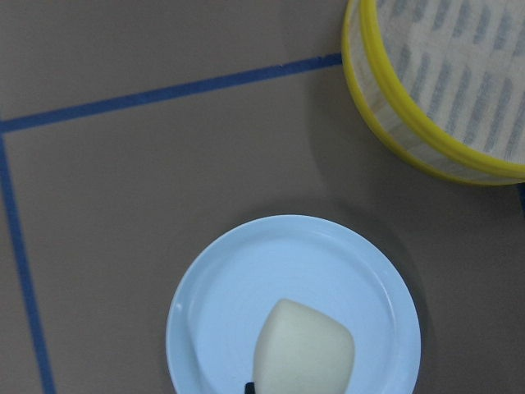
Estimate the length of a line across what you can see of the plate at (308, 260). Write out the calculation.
Real span ~ 17.9 cm
Edge pixels: (171, 304), (413, 304)
Span in pixels = 413 - 171 = 242 px
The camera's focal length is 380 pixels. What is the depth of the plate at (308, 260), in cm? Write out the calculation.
Depth = focal length * real span / span in pixels = 380 * 17.9 / 242 = 28.1 cm
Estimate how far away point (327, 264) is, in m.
0.293
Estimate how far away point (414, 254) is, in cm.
30.1
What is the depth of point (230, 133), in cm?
30.5
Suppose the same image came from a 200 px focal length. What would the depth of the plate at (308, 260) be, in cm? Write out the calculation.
Depth = focal length * real span / span in pixels = 200 * 17.9 / 242 = 14.8 cm
